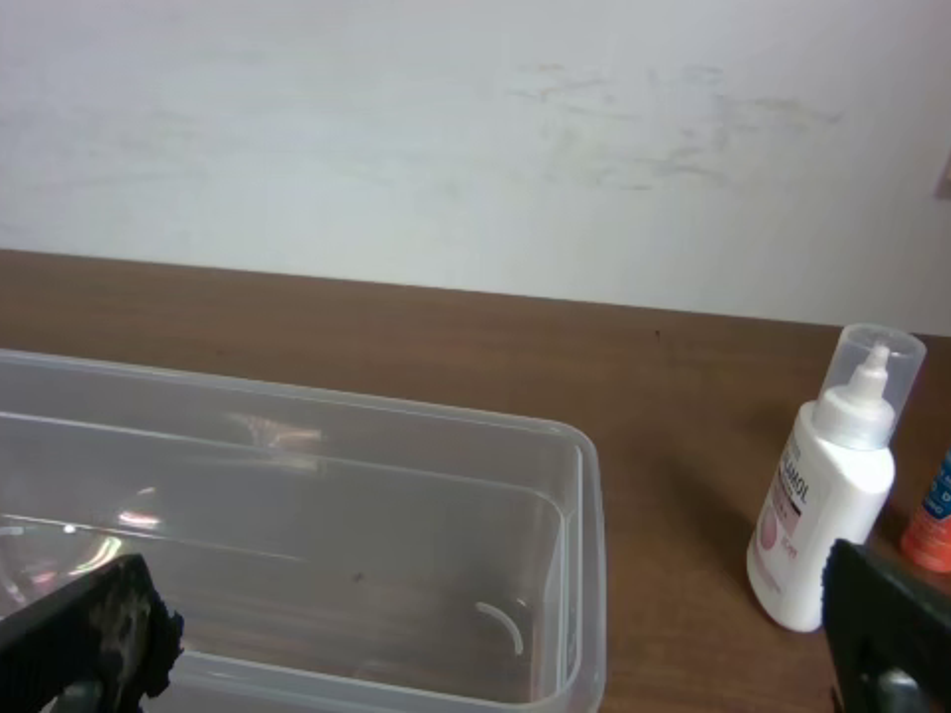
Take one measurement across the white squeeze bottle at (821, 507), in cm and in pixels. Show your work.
Actual size ≈ 14.2 cm
Edges: (778, 620), (891, 330)
Size in pixels = √((891 - 778)² + (620 - 330)²) = 311 px
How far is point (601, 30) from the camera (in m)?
0.512
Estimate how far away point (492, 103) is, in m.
0.550
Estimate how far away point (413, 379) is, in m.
0.484
